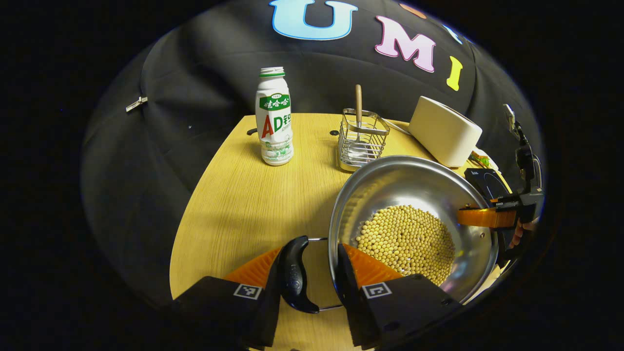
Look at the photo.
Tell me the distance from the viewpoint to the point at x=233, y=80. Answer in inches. I'd estimate 15.0 in.
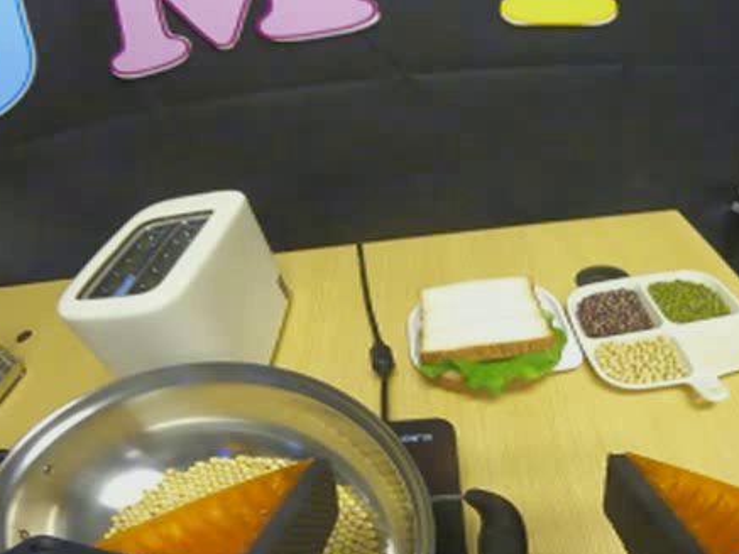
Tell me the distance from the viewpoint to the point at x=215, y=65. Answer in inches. I'd estimate 23.0 in.
